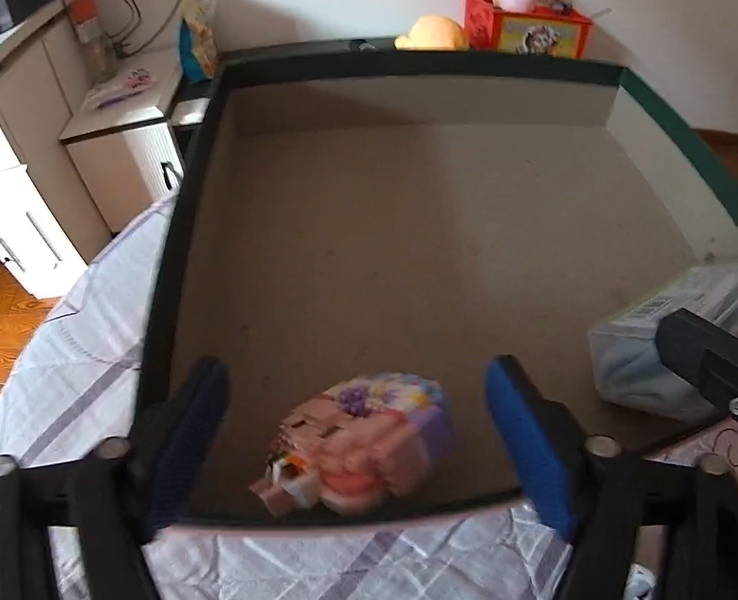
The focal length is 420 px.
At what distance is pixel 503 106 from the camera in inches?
9.78

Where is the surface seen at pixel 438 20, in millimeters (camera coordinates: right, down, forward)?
(169, -639, 820)

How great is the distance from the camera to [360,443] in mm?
104

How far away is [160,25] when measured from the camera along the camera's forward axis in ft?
2.874

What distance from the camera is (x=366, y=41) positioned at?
1.005 m

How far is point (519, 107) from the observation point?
9.84 inches

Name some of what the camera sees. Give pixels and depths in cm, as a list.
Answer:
- box [687, 142]: 18.8 cm
- pink block toy [360, 444]: 10.4 cm

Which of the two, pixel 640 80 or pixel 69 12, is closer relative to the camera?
pixel 640 80

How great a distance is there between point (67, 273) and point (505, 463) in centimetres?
116.2

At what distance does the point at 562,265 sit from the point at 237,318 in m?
0.153

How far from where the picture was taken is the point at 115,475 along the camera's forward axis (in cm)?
6.4

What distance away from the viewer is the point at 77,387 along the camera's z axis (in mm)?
156

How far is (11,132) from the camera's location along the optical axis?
1.889ft

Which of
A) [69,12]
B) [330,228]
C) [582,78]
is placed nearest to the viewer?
[330,228]

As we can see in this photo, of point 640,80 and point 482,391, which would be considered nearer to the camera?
point 482,391

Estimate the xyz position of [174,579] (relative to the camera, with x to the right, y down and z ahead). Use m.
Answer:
(-0.068, 0.105, 0.118)

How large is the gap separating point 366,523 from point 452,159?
204 mm

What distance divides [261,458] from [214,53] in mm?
1112
